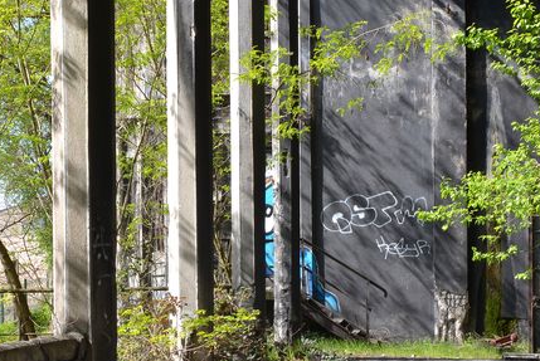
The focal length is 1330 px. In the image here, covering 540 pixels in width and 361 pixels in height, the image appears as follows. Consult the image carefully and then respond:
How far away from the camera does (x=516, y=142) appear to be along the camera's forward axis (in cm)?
2391

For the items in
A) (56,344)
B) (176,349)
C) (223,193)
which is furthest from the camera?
(223,193)

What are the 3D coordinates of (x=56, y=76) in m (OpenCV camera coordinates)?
(-1.43, -0.70, 8.82)

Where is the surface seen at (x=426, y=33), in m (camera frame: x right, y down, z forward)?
(2.78, -2.64, 24.33)

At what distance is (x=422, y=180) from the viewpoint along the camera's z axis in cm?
2444

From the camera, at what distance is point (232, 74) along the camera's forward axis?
52.8 ft

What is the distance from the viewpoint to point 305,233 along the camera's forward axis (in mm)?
24750

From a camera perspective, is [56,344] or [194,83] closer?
[56,344]

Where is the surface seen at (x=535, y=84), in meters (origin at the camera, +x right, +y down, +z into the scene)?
(3.47, -1.25, 17.98)

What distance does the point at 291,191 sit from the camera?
19923 mm

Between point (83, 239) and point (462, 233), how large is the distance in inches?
644

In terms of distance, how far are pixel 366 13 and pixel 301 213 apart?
3855mm

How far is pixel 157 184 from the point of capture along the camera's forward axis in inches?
744

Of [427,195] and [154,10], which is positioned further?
[427,195]

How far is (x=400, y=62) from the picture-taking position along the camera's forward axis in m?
24.3

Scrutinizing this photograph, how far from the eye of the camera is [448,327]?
80.1 feet

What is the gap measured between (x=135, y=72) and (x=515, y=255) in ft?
31.4

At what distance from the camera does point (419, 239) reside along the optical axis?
24.5 metres

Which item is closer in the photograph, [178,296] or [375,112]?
[178,296]

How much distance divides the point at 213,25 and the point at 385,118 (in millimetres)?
5948

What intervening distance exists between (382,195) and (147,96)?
26.9 feet

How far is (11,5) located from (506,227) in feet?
33.6

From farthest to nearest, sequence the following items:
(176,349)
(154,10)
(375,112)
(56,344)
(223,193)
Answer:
1. (375,112)
2. (223,193)
3. (154,10)
4. (176,349)
5. (56,344)
